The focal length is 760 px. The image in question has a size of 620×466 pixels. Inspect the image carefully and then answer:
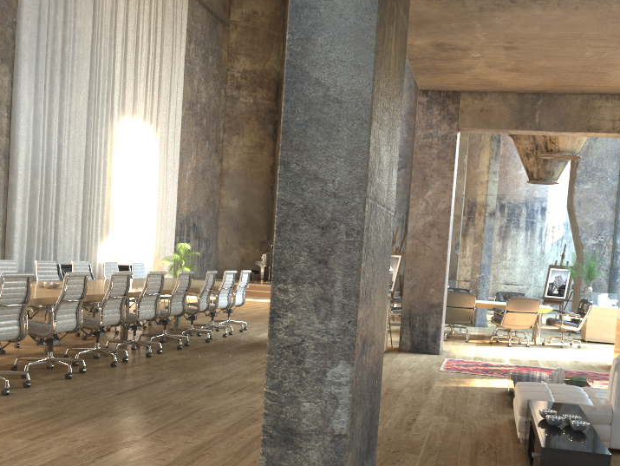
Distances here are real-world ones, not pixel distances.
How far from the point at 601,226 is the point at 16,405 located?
13985 mm

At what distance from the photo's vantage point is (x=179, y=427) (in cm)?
557

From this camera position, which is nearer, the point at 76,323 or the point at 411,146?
the point at 76,323

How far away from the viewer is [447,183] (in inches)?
441

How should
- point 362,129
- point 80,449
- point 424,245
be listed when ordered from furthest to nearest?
point 424,245
point 80,449
point 362,129

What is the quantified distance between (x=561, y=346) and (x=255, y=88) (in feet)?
54.3

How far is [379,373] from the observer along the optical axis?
4.60m

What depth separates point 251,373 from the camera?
327 inches

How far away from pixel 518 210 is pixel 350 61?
2121 cm

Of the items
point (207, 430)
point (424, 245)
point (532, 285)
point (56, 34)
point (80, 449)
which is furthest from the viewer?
point (532, 285)

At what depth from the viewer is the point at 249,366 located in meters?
8.79

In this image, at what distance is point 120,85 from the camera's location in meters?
19.0

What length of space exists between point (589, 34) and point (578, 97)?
9.19ft

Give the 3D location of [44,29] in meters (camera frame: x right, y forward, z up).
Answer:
(-5.25, 15.82, 4.00)

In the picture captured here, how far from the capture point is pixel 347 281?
3687 millimetres

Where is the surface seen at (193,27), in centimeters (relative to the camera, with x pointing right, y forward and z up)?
(-345, 2365, 607)

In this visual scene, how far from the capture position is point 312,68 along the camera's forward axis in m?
3.77

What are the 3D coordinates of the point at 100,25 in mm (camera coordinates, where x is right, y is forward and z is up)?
(-4703, 17905, 4611)

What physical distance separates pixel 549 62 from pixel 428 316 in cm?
392

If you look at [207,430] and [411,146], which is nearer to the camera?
[207,430]

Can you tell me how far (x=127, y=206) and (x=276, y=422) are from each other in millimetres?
16591

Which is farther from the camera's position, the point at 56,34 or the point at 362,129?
the point at 56,34

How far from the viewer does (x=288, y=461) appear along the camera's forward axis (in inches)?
146
